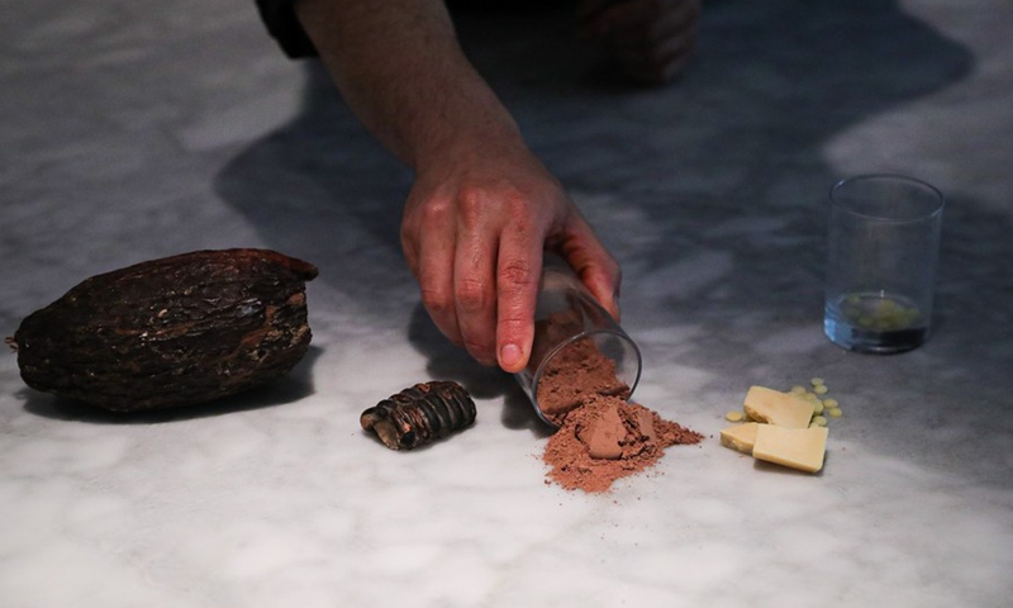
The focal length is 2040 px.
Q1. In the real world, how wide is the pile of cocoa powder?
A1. 0.066 meters

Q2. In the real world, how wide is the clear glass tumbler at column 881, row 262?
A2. 0.055 meters

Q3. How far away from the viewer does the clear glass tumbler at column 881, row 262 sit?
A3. 1.049 meters

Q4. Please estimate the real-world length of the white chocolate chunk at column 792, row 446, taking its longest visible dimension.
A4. 0.033 meters

